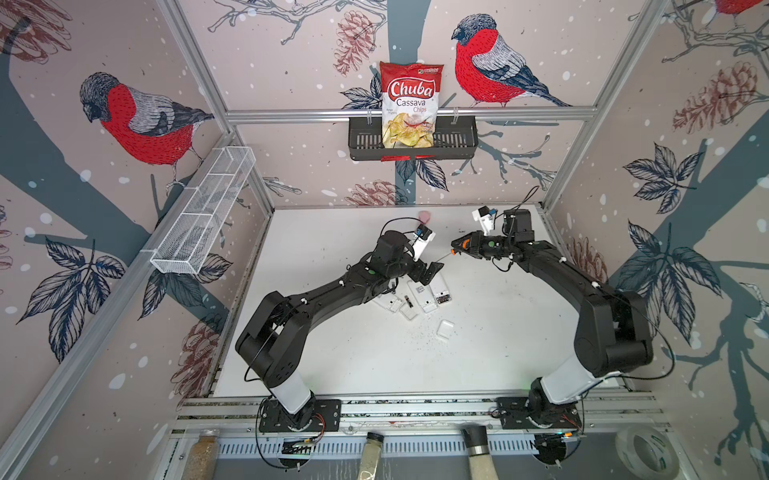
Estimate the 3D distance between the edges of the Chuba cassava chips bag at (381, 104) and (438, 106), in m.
0.169
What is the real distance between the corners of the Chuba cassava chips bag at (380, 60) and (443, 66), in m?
0.185
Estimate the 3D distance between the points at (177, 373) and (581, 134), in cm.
142.6
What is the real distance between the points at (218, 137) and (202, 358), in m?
0.687
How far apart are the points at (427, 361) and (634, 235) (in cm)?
67.9
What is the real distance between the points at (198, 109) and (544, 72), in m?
1.035
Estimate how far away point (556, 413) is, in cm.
68.3
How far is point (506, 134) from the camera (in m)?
1.036
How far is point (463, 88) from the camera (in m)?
0.923
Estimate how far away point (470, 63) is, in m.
0.868
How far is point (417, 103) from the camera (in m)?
0.855
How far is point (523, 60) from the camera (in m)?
0.857
